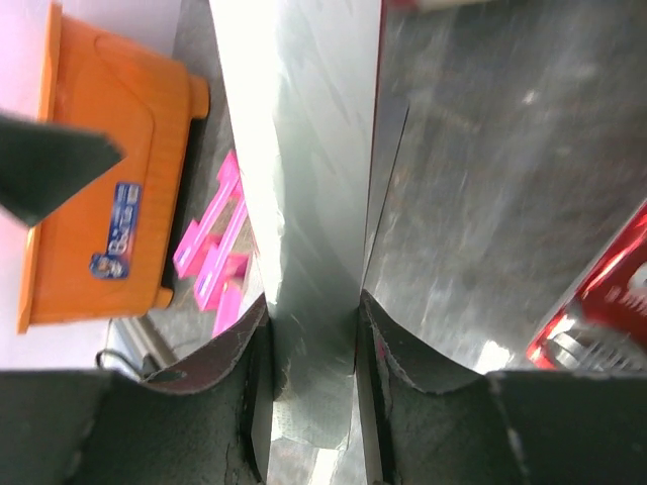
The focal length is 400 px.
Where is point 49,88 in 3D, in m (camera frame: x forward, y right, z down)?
(0.378, -0.263, -0.150)

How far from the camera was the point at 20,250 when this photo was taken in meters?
0.64

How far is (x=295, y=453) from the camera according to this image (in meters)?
0.34

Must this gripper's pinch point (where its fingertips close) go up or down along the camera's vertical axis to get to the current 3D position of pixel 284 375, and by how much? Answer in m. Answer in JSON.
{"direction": "down", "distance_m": 0.021}

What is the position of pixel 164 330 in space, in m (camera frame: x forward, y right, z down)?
(0.571, -0.228, 0.127)

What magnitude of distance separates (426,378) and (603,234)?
0.17m

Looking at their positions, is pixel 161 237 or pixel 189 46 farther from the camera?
pixel 189 46

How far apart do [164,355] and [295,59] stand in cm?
56.8

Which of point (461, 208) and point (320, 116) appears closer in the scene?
point (320, 116)

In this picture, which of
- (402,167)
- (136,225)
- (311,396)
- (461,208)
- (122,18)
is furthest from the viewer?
(122,18)

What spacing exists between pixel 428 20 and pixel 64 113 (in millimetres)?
355

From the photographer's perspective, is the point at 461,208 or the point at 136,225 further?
the point at 136,225

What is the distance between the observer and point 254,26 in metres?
0.08

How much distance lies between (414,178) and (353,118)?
0.19 m

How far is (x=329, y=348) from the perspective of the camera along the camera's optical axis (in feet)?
0.40

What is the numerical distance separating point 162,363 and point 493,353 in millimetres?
487

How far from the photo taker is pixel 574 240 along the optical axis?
196mm

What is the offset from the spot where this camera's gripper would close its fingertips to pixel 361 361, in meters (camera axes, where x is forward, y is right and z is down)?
(-0.046, 0.012, 0.010)

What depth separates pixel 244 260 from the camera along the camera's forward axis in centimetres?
38.3

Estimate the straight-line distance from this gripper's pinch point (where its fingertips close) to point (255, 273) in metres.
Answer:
0.20

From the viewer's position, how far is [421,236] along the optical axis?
26.1cm

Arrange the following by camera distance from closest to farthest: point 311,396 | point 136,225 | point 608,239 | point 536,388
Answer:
1. point 536,388
2. point 311,396
3. point 608,239
4. point 136,225

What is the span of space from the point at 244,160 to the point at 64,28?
1.401 feet

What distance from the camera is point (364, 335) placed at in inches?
3.99

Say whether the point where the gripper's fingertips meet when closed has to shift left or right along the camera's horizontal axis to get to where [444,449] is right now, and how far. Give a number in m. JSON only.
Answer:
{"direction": "right", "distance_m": 0.017}

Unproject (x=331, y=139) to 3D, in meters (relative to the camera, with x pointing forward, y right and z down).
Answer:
(0.089, 0.002, -0.023)

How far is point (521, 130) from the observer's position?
0.22 metres
